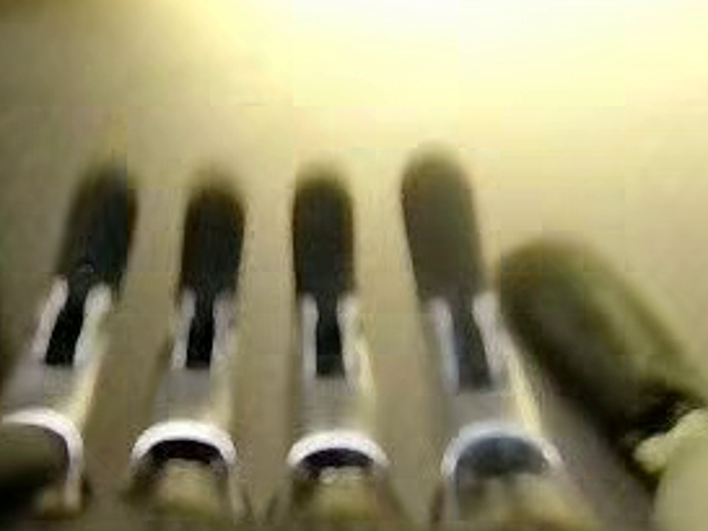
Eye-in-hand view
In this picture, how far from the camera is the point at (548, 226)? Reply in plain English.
I'd say 41.4 centimetres.

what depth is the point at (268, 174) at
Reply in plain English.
It's roughly 42.7 centimetres from the lens.

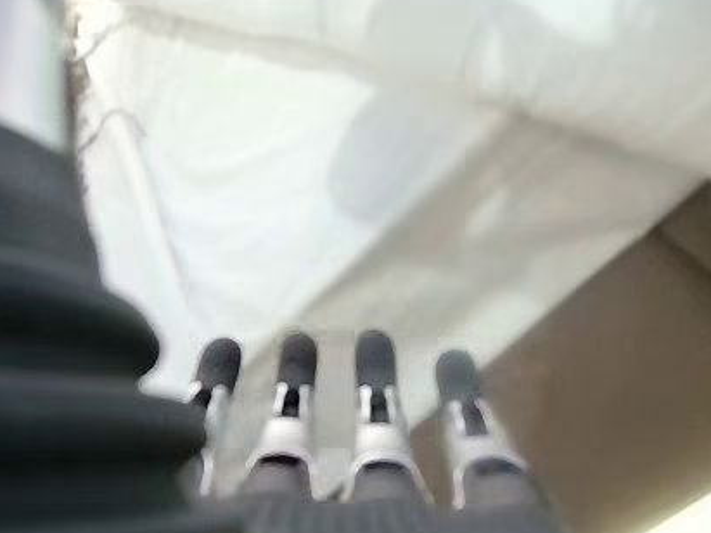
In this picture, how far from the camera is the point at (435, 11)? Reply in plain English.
I'd say 38.0 centimetres.

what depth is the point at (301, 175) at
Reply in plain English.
It's roughly 47.2 centimetres from the lens.

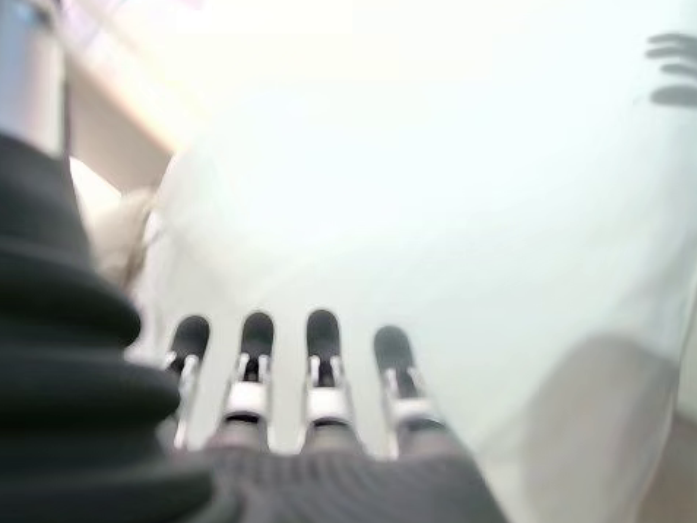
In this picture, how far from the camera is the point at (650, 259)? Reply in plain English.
I'd say 37.4 centimetres.

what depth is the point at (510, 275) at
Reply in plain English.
It's roughly 40.9 centimetres from the lens.

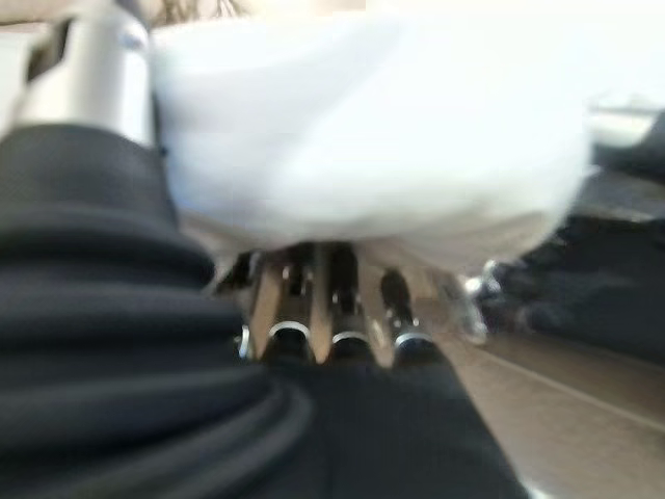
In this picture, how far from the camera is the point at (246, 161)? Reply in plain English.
I'd say 8.0 centimetres.

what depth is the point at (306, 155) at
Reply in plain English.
It's roughly 7.9 centimetres from the lens.

